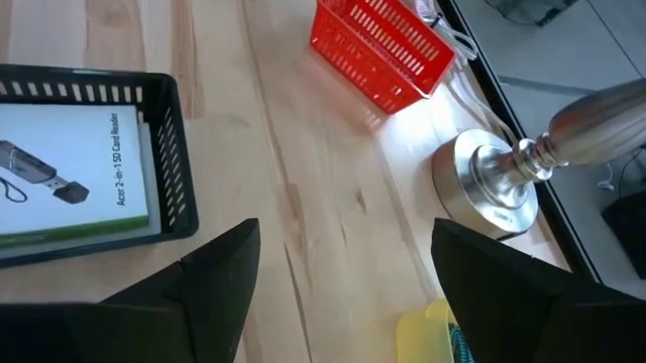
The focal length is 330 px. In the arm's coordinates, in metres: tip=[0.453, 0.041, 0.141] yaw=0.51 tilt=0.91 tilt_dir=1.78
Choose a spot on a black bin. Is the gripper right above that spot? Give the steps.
Black bin: pixel (172, 161)
Where the gripper would land: (258, 302)
Error right in the picture ≈ -0.073 m
Error up in the picture ≈ 0.076 m
Picture right, in the arm's axes = (cos(yaw), sin(yaw)) = (cos(0.51), sin(0.51)) = (0.873, 0.488)
Picture up, in the arm's axes = (-sin(yaw), cos(yaw)) = (-0.488, 0.873)
Move = error right · picture right + error up · picture up = -0.073 · (0.873, 0.488) + 0.076 · (-0.488, 0.873) = (-0.101, 0.031) m
Target = tip + move = (0.453, 0.041) + (-0.101, 0.031) = (0.352, 0.072) m
Length of the move = √((-0.101)² + 0.031²) = 0.106 m
Lined up (within 0.02 m)? 0.106 ≥ 0.02, so no
